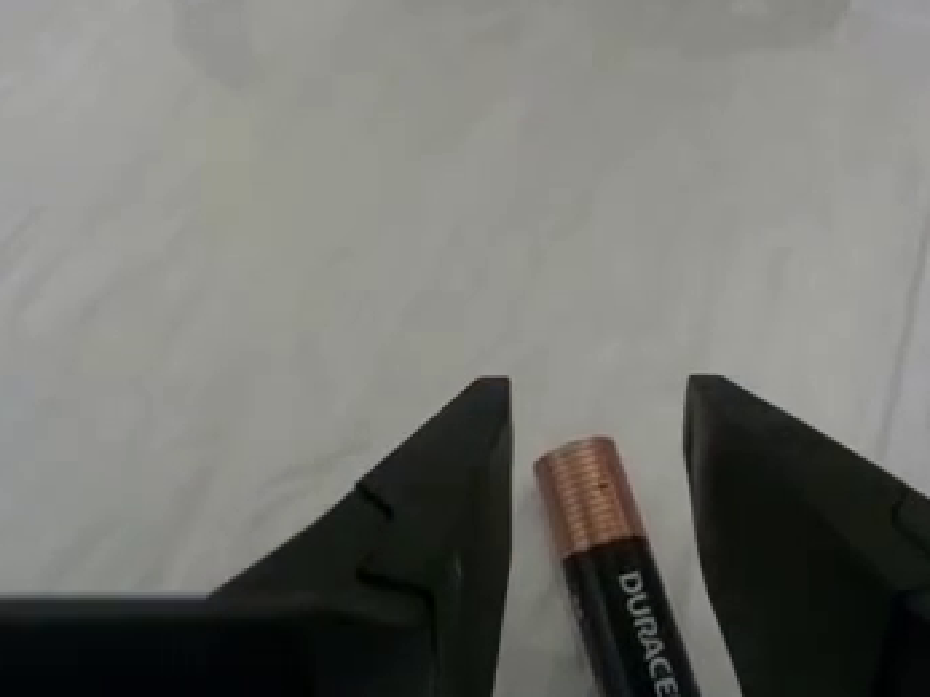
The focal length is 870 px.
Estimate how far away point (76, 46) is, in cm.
19.4
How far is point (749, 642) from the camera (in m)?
0.084
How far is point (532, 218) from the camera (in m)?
0.171
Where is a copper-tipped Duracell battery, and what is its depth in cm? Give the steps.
Pixel: (593, 556)
Endpoints: (574, 612), (660, 583)
Apparent span = √((660 - 574)² + (612 - 583)²) = 91 px
True span ≈ 1.3 cm
Depth = focal length · true span / apparent span = 870 · 1.3 / 91 = 12.4 cm
